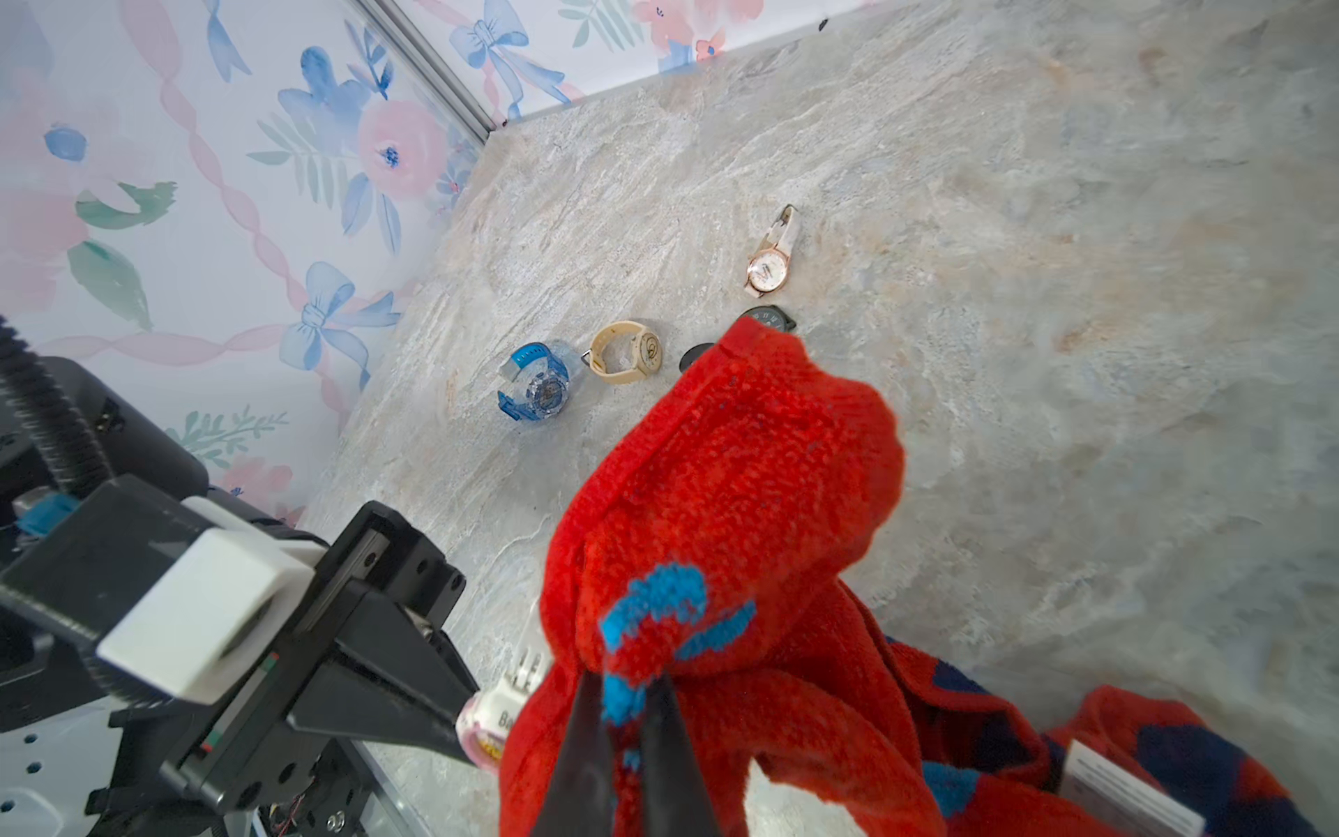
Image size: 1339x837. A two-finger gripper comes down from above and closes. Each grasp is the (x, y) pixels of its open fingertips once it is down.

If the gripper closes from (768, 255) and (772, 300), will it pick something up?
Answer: Yes

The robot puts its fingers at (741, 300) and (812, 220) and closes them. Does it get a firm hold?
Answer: No

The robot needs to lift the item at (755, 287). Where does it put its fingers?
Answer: [[732, 299], [820, 219]]

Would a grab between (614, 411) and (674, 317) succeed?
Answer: Yes

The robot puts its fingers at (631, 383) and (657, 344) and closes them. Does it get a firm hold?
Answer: No

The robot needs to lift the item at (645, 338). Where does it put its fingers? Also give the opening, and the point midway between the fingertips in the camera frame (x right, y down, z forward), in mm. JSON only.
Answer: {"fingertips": [[600, 393], [651, 319]], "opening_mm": 74, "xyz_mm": [-13, -50, 404]}

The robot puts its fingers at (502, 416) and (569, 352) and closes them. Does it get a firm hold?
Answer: Yes

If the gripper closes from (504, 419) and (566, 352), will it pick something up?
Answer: Yes

